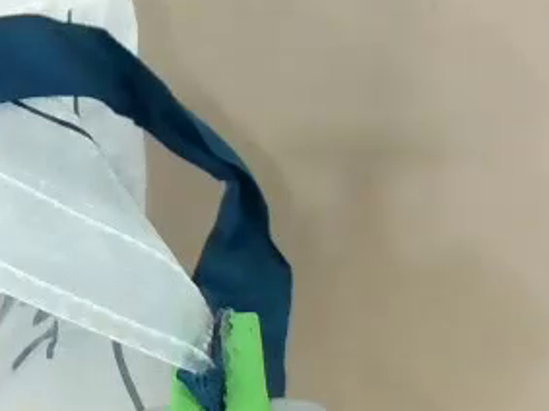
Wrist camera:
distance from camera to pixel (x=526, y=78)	38.6 centimeters
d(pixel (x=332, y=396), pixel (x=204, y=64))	20.2 centimeters
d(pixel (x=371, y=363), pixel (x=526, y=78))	18.3 centimeters
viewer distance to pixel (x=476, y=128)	38.7 centimeters
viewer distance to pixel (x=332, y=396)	38.5 centimeters
